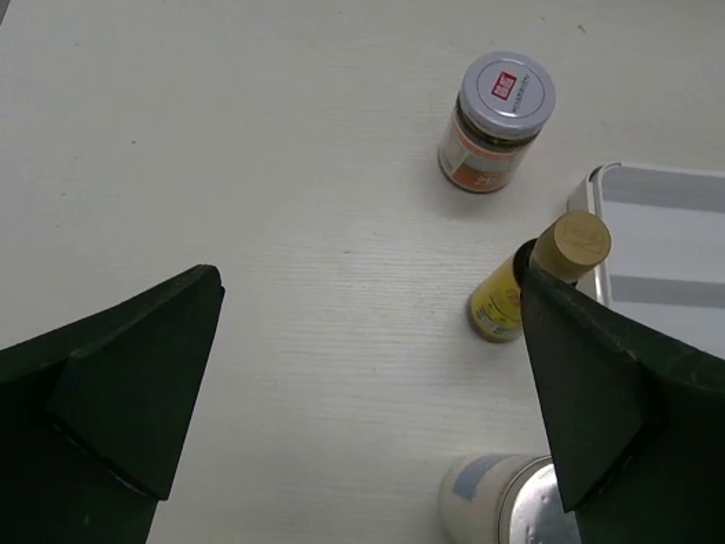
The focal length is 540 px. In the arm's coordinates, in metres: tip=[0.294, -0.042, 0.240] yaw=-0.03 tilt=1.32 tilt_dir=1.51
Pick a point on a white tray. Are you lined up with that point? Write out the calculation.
White tray: pixel (722, 262)
Where the gripper would land, going straight down: (342, 390)
Error right in the image ≈ 0.285 m
Error up in the image ≈ 0.097 m
Image right, in the arm's axes = (cos(yaw), sin(yaw)) = (cos(-0.03), sin(-0.03)) = (1.000, -0.030)
Image up, in the arm's axes = (-sin(yaw), cos(yaw)) = (0.030, 1.000)
Move = error right · image right + error up · image up = 0.285 · (1.000, -0.030) + 0.097 · (0.030, 1.000) = (0.288, 0.088) m
Target = tip + move = (0.294, -0.042) + (0.288, 0.088) = (0.582, 0.046) m
Length of the move = √(0.288² + 0.088²) = 0.301 m
Lined up (within 0.02 m)? 0.301 ≥ 0.02, so no
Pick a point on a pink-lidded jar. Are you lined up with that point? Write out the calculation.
Pink-lidded jar: pixel (505, 99)
Where the gripper would land, going straight down: (342, 390)
Error right in the image ≈ 0.094 m
Error up in the image ≈ 0.167 m
Image right, in the arm's axes = (cos(yaw), sin(yaw)) = (cos(-0.03), sin(-0.03)) = (1.000, -0.030)
Image up, in the arm's axes = (-sin(yaw), cos(yaw)) = (0.030, 1.000)
Move = error right · image right + error up · image up = 0.094 · (1.000, -0.030) + 0.167 · (0.030, 1.000) = (0.099, 0.164) m
Target = tip + move = (0.294, -0.042) + (0.099, 0.164) = (0.393, 0.122) m
Length of the move = √(0.099² + 0.164²) = 0.192 m
Lined up (within 0.02 m)? 0.192 ≥ 0.02, so no
